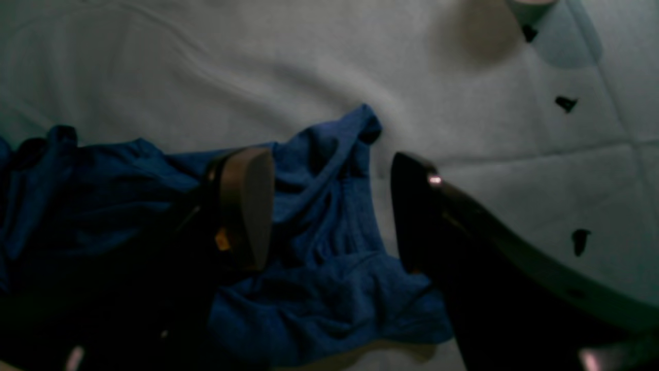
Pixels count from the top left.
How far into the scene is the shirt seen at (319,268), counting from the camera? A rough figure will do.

19 cm

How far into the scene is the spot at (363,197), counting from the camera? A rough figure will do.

22 cm

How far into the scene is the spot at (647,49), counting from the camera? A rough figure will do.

24 cm

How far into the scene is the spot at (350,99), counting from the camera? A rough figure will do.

25 cm

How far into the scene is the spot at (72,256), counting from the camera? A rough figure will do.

22 cm

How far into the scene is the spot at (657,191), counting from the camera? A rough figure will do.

21 cm

